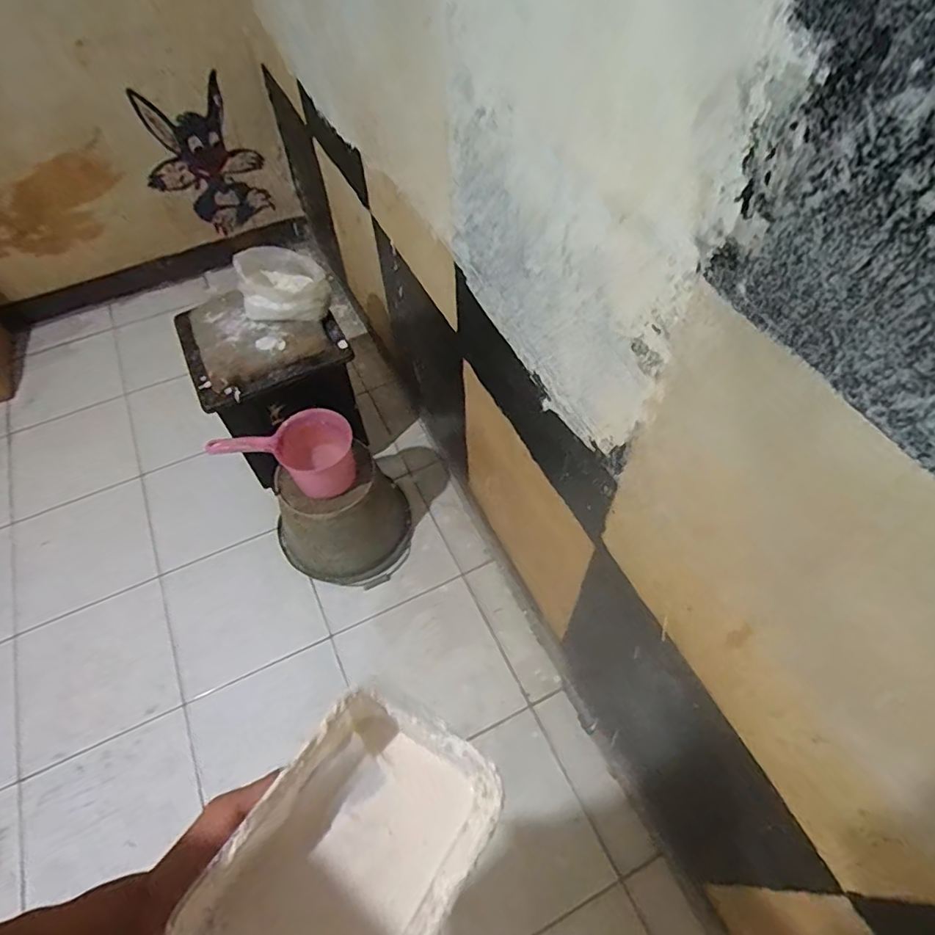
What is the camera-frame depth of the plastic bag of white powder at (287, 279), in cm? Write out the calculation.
Edge pixels: (236, 283), (329, 283)
True size parallel to the image plane ≈ 18.5 cm
Apparent size = 329 - 236 = 93 px
Focal length ≈ 580 px
Distance from the camera = focal length · true size / apparent size = 580 · 18.5 / 93 = 115.4 cm
